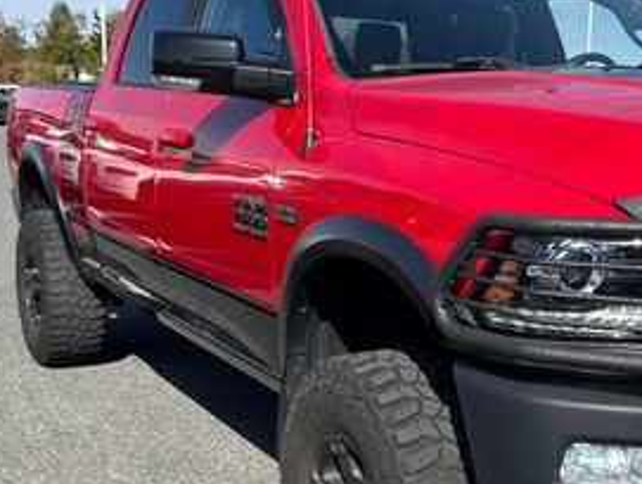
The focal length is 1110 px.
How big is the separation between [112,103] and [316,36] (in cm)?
180

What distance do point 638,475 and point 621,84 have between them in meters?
1.21

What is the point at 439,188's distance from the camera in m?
2.56

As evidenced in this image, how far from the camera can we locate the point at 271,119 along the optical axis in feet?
11.4

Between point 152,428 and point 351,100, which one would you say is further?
point 152,428

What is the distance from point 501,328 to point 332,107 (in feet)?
3.66

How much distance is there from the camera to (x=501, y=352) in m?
2.22

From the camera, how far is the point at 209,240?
388 centimetres

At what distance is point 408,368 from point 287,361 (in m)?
0.69

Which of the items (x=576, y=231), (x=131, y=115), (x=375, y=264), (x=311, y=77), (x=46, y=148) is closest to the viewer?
(x=576, y=231)

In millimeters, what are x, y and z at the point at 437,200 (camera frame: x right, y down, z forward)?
(267, -95, 2543)

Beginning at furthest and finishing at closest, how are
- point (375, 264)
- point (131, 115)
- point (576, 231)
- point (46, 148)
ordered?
point (46, 148) → point (131, 115) → point (375, 264) → point (576, 231)

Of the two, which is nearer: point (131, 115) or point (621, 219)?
point (621, 219)

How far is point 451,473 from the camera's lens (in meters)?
2.53

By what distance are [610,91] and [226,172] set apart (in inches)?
54.2

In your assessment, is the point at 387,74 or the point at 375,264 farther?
the point at 387,74

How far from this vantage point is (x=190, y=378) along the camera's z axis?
5.97 metres

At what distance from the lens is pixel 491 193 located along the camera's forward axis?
2.41 meters

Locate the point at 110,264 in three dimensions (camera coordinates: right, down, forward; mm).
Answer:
(-943, 105, 5157)

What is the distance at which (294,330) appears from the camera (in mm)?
3269

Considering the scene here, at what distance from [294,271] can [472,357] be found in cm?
87

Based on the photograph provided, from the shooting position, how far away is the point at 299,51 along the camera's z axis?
346 cm

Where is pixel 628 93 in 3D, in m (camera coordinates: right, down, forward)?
(0.78, -0.38, 2.77)
